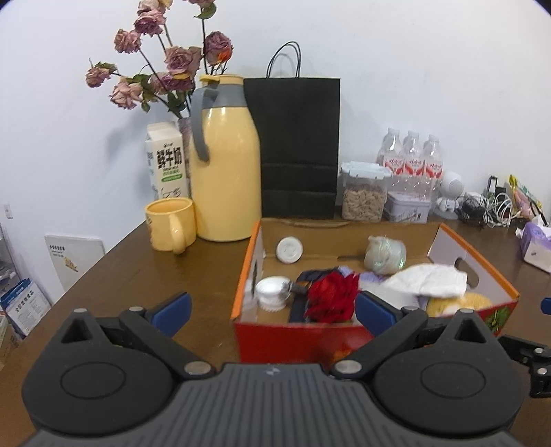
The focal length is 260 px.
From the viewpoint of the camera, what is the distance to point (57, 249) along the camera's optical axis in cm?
85.4

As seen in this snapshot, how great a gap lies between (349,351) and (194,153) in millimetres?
389

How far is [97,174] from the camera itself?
715 mm

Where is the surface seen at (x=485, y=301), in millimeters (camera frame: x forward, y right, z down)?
(217, 248, 84)

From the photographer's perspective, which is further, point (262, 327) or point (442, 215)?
point (442, 215)

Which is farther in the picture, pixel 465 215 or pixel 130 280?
pixel 465 215

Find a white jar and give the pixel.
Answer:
(270, 294)

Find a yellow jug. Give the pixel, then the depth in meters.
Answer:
[223,172], 0.432 meters

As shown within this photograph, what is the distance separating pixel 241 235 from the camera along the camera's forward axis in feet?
1.587

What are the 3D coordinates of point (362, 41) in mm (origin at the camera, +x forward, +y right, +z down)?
(510, 231, -496)

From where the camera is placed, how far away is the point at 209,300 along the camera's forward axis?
327 millimetres

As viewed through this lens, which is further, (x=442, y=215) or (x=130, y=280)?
(x=442, y=215)

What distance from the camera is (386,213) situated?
0.596 m

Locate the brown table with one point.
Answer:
[145,275]

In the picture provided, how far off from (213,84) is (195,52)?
0.337 ft

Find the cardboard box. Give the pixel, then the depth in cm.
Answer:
[300,335], 19.6 cm

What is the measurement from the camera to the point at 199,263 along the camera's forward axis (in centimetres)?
41.2

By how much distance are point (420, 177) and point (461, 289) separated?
47.1 centimetres

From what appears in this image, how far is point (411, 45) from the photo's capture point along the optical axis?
49.3 cm

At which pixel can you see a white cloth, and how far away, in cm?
(427,280), 25.2 cm

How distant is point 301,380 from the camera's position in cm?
5.5

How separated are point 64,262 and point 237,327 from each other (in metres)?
1.148
